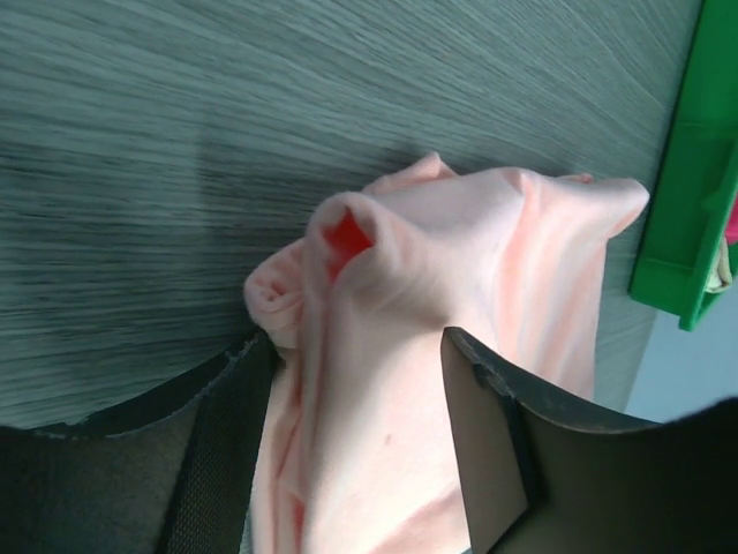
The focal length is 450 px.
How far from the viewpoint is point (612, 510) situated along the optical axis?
0.054 metres

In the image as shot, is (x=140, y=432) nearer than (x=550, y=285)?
Yes

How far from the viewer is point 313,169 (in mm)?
147

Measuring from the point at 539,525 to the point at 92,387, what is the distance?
0.357ft

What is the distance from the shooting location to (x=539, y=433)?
68 millimetres

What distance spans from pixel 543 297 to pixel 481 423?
148 millimetres

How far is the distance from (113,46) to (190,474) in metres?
0.092

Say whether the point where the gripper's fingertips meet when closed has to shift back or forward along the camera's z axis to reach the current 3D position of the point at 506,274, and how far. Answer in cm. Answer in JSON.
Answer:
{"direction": "forward", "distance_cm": 4.5}

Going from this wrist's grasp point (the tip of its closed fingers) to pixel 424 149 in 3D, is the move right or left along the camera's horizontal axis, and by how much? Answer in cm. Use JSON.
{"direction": "right", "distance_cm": 2.6}

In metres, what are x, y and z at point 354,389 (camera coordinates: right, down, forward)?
(-0.004, 0.032, 0.132)

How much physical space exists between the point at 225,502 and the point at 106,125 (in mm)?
88

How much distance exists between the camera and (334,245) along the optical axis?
114 mm

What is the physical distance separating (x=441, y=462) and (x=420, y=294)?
0.104 metres

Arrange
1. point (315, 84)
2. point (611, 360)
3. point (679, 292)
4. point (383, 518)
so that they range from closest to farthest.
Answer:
point (315, 84)
point (383, 518)
point (679, 292)
point (611, 360)

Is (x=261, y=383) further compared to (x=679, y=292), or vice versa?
(x=679, y=292)

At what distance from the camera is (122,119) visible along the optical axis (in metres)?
0.105

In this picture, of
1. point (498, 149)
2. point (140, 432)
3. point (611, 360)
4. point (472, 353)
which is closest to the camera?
point (140, 432)

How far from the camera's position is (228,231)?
5.19 inches

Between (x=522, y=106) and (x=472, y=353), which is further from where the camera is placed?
(x=522, y=106)

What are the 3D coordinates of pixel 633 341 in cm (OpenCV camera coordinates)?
(32.4, 7.5, 55.1)

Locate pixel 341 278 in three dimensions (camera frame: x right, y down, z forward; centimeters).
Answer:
(-0.7, 0.0, 11.5)

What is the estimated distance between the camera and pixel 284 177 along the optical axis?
140 millimetres

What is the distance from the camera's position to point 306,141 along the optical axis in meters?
0.142

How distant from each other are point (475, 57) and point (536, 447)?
0.172 metres

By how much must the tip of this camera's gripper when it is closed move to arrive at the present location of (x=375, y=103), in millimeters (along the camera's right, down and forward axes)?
(5, -80, 9)

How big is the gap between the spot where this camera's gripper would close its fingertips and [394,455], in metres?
0.053

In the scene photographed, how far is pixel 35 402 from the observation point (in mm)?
108
